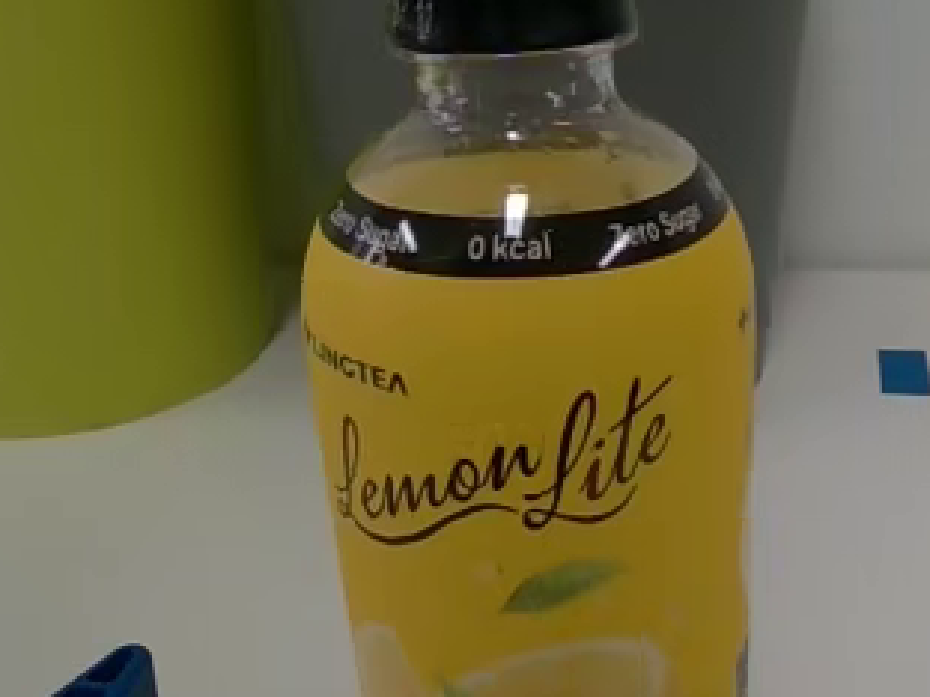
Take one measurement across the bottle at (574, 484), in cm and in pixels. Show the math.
Physical span ≈ 5.7 cm
Opposite edges: (332, 510), (750, 466)
Apparent span = √((750 - 332)² + (510 - 466)²) = 420 px
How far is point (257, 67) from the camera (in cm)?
45.2
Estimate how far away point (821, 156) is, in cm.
53.6
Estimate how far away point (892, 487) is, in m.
0.383
